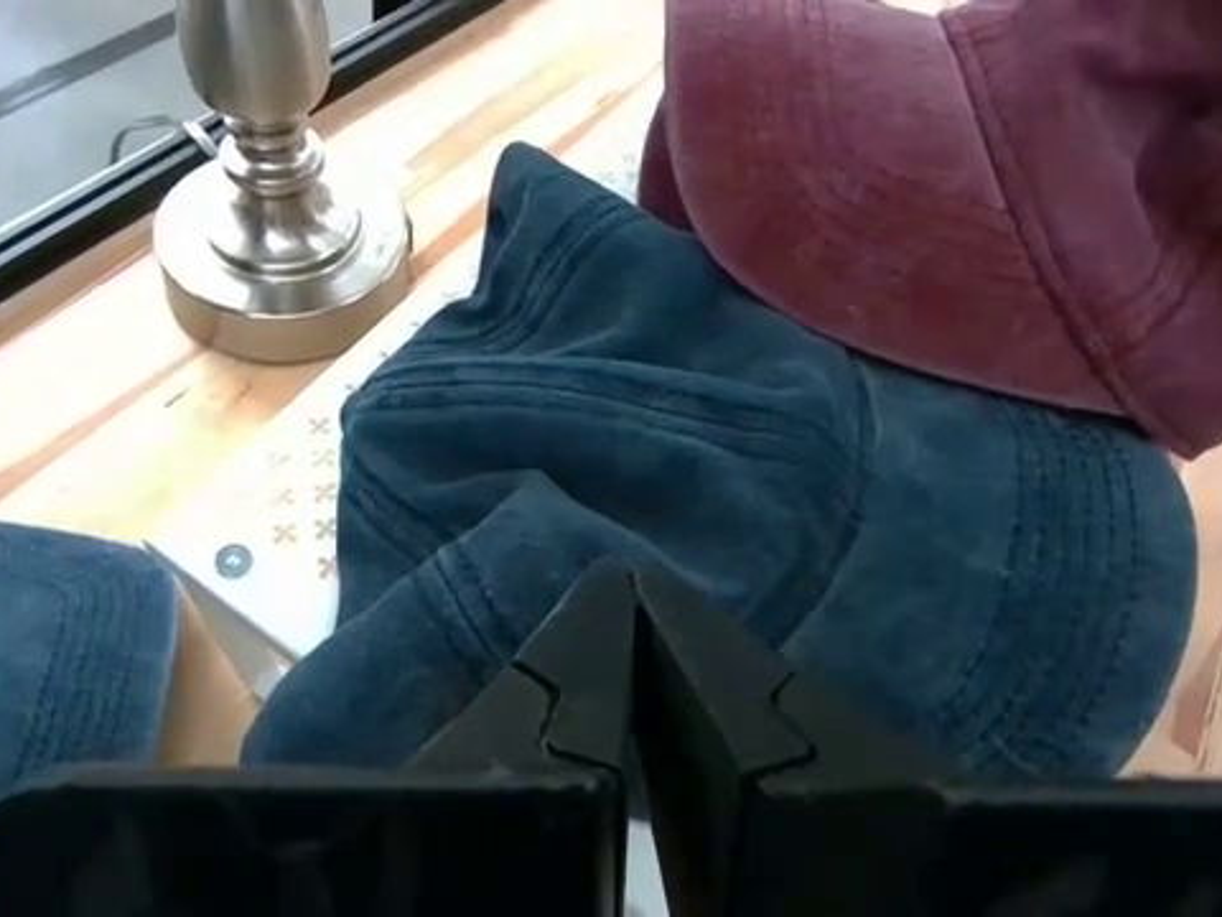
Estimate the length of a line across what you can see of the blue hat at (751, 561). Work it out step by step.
Actual span ≈ 20.5 cm
Edges: (345, 442), (1166, 684)
Span in the image = sqrt((1166 - 345)^2 + (684 - 442)^2) = 856 px
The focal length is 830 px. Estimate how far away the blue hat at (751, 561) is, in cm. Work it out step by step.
Distance from the camera = focal length * actual span / span in the image = 830 * 20.5 / 856 = 19.9 cm
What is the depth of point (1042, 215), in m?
0.20
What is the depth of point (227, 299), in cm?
40.6
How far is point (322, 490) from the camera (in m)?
0.23
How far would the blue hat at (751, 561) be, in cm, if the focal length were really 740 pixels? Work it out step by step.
Distance from the camera = focal length * actual span / span in the image = 740 * 20.5 / 856 = 17.7 cm
